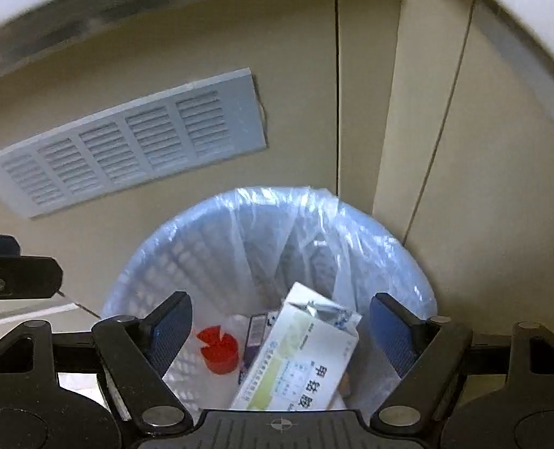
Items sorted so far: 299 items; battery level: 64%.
Looking at this photo, what's the depth of point (450, 19) in inches?

about 7.1 inches

Given the red cap @ (218, 351) and the grey vent grille @ (125, 149), return the one closer to the camera.

the grey vent grille

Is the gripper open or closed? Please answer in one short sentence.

The gripper is open, with its two fingers apart.

Guess how far the trash bin @ (152, 262) is from the lens. [inches]

about 12.4 inches

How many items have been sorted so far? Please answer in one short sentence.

So far, 299 items have been sorted.

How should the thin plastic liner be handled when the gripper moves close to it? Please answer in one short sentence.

The gripper should avoid snagging or pulling the liner, as thin plastic can tear easily.

As seen in the photo, which lies farther from the camera: point (437, 23) or point (50, 163)?

point (50, 163)

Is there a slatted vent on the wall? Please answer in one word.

Yes

